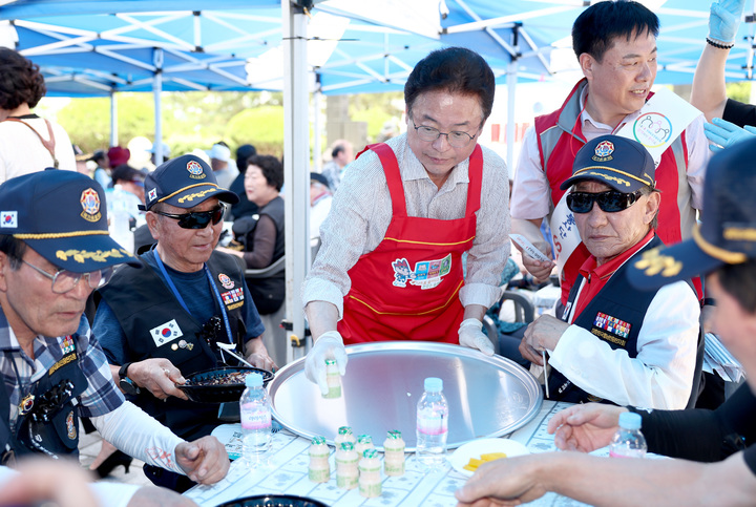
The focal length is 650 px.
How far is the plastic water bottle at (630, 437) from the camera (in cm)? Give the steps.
Edge pixels: (628, 411), (628, 457)
True size ~ 11.7 cm
Size in pixels = 457 - 411 = 46 px
Distance = focal length * true size / size in pixels = 650 * 11.7 / 46 = 165.3 cm
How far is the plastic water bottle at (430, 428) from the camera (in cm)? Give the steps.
Edge pixels: (433, 377), (431, 468)
True size ~ 24.3 cm
Size in pixels = sqrt((433 - 431)**2 + (468 - 377)**2) = 91 px
Distance = focal length * true size / size in pixels = 650 * 24.3 / 91 = 173.6 cm
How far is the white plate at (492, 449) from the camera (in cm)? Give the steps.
Edge pixels: (453, 468), (520, 442)
True size ~ 18.8 cm
Size in pixels = sqrt((520 - 453)**2 + (468 - 442)**2) = 72 px
Distance = focal length * true size / size in pixels = 650 * 18.8 / 72 = 169.7 cm
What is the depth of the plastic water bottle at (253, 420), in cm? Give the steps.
Edge pixels: (253, 372), (259, 464)
True size ~ 26.1 cm
Size in pixels = sqrt((259 - 253)**2 + (464 - 372)**2) = 92 px
Distance = focal length * true size / size in pixels = 650 * 26.1 / 92 = 184.4 cm
